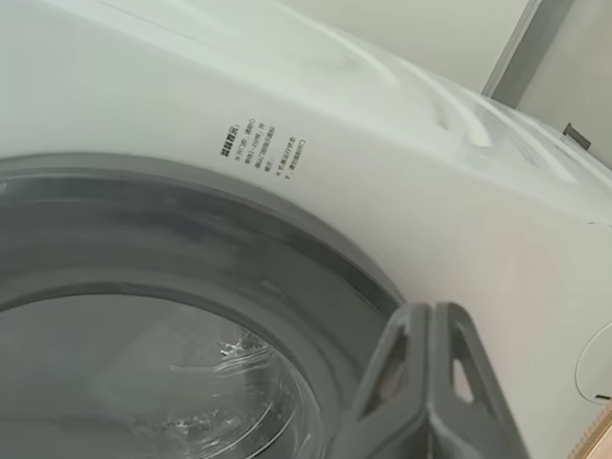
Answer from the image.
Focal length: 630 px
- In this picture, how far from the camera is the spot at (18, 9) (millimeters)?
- 396 millimeters.
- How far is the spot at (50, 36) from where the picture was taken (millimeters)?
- 402 millimeters.
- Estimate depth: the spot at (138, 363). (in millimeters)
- 547 millimeters.
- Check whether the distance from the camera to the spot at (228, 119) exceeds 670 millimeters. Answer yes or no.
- No.
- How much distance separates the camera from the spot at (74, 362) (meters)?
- 0.535 meters.
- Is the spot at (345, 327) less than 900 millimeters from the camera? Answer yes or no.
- Yes.
